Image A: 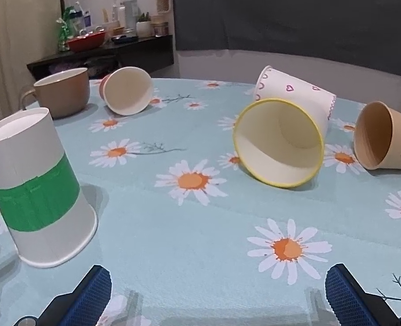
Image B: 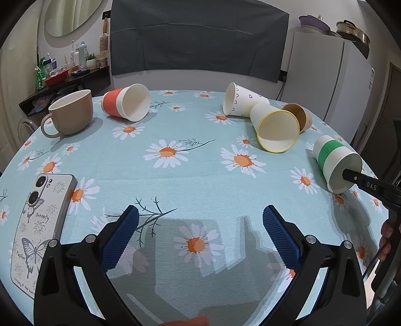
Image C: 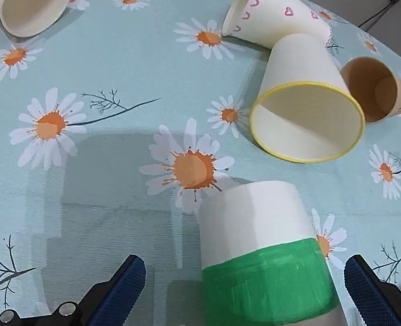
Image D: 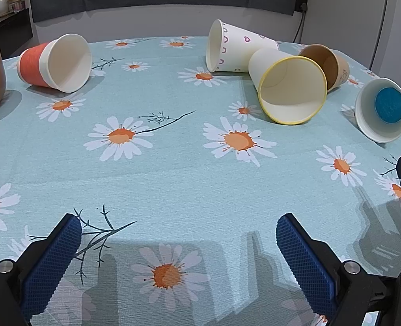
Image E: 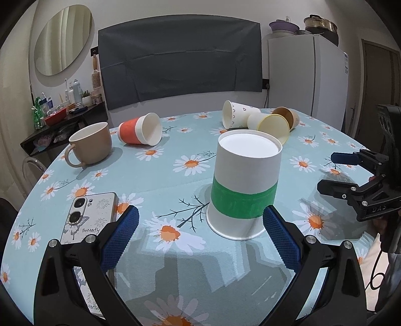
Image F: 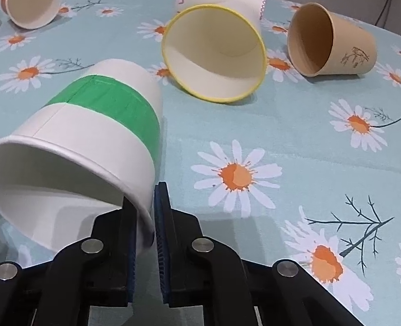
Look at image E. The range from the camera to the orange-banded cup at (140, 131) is 11.3 inches.
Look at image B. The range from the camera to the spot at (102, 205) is 5.3 inches.
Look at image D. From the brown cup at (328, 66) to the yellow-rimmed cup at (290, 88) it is 4.4 inches.
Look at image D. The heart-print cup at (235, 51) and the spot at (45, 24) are 35.8 inches apart.
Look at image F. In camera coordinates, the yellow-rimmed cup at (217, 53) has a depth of 8.5 inches.
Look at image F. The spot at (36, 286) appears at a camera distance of 2.4 inches.
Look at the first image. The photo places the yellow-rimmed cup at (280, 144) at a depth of 9.5 inches.
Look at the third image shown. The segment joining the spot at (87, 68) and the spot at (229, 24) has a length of 5.5 inches.
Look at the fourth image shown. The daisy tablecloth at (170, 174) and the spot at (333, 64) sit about 10.6 inches from each other.
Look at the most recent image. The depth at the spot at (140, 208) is 3.7 inches.
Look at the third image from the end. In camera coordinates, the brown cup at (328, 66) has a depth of 11.6 inches.
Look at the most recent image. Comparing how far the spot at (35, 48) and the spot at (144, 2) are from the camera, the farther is the spot at (144, 2).
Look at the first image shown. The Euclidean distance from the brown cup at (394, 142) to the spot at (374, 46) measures 31.6 inches.
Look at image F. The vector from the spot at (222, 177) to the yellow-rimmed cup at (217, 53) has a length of 4.3 inches.
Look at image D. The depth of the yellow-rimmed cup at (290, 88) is 9.7 inches.
